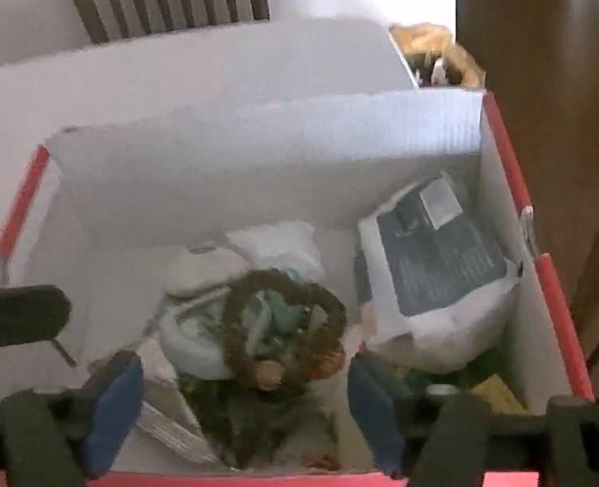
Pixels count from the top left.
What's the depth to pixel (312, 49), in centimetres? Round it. 57
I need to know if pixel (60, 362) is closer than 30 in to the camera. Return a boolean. true
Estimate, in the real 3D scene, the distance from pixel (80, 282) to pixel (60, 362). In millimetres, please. 62
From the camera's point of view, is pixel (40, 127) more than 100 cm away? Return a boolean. false
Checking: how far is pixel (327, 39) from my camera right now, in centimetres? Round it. 58
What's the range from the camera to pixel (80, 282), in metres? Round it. 0.38
